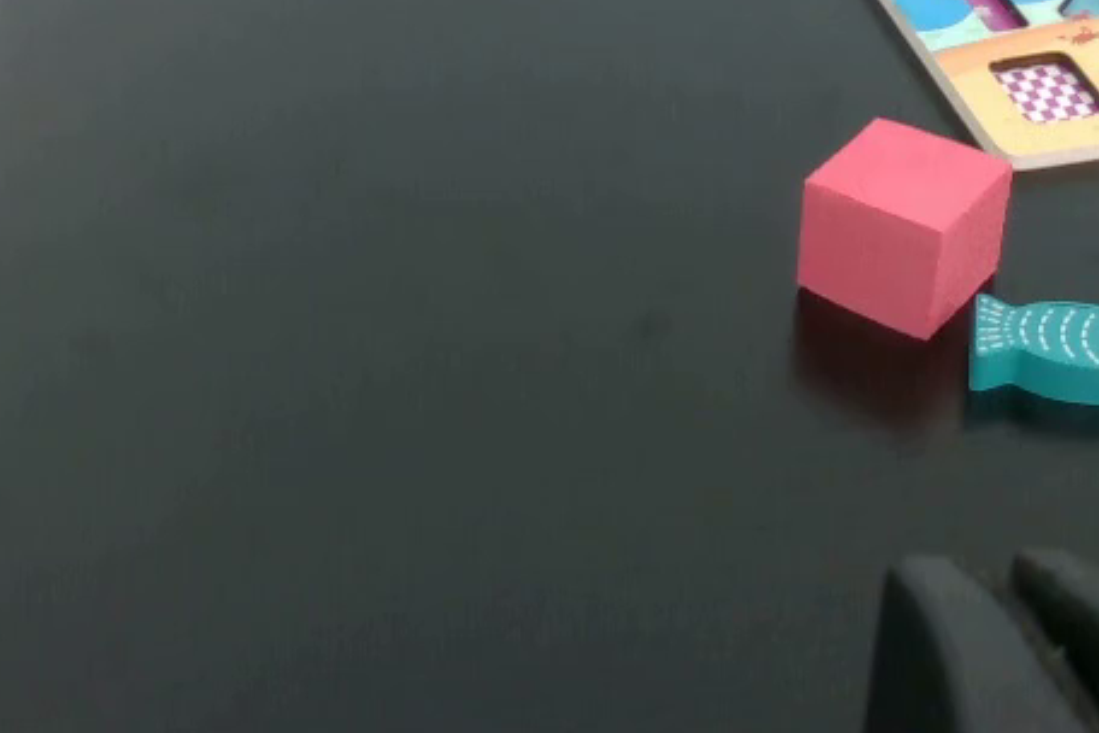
To pick up the pink cube, how wide is it across? Use a full sentence. Answer: A gripper closing on the pink cube needs an opening of about 0.047 metres.
Give me the range from the camera to the teal fish. Use a full sentence. Answer: The range from the camera to the teal fish is 0.301 metres.
How far is the black table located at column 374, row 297 from the pink cube located at column 897, row 225? Reply in plain English. Answer: Straight-line distance, the black table to the pink cube: 0.121 metres.
Where along the depth axis is the black table, counting from the camera? Use a full sentence. Answer: Seen from the camera, the black table lies at a depth of 0.354 metres.
what depth is the pink cube at
Use a full sentence. Answer: Seen from the camera, the pink cube lies at a depth of 0.313 metres.
